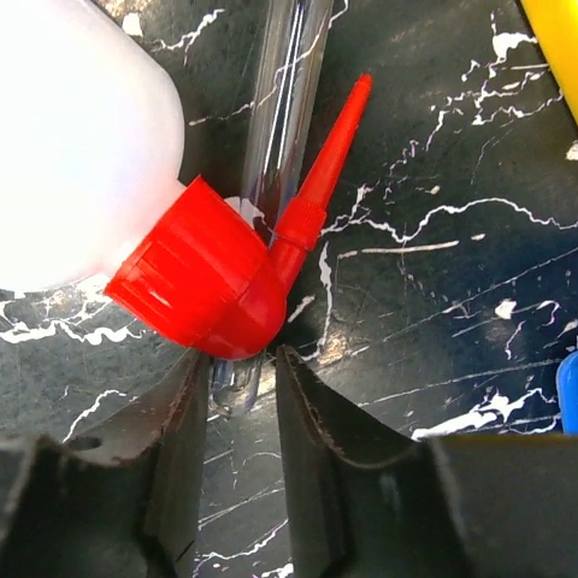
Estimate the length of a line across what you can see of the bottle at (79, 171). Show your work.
Actual size: about 5.3 cm
Opposite edges: (48, 288), (118, 28)
Size in pixels = sqrt((118 - 48)^2 + (288 - 28)^2) = 269 px
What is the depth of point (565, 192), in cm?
13.6
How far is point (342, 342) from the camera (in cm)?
15.1
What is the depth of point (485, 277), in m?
0.144
